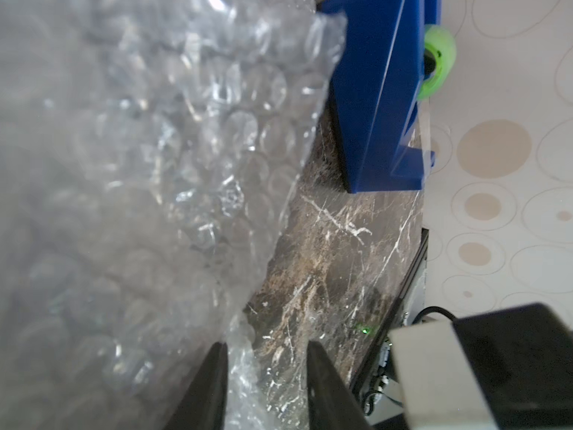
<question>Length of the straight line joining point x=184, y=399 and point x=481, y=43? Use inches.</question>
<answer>24.2 inches.</answer>
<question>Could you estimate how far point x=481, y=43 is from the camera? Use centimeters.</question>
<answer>45.3 centimeters.</answer>
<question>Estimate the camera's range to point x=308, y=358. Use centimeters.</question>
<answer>8.9 centimeters.</answer>
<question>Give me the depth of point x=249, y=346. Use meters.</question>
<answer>0.179 meters.</answer>
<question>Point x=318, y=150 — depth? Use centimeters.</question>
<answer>21.1 centimeters.</answer>
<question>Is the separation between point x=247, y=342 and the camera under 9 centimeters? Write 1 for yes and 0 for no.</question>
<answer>0</answer>
